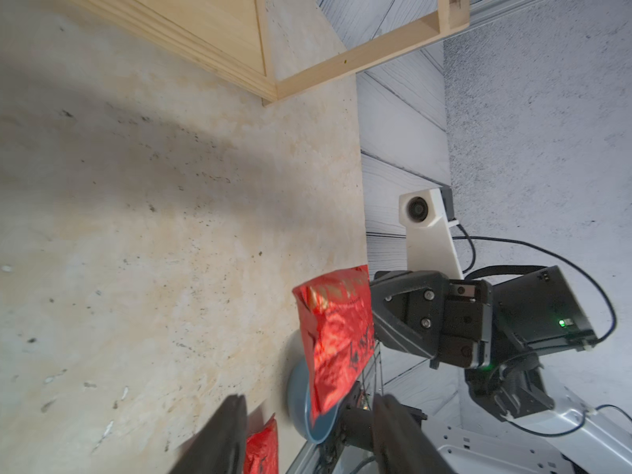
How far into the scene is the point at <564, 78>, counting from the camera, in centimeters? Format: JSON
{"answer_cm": 58.9}
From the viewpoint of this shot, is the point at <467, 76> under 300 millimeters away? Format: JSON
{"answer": false}
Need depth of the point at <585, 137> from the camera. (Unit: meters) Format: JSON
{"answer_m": 0.577}
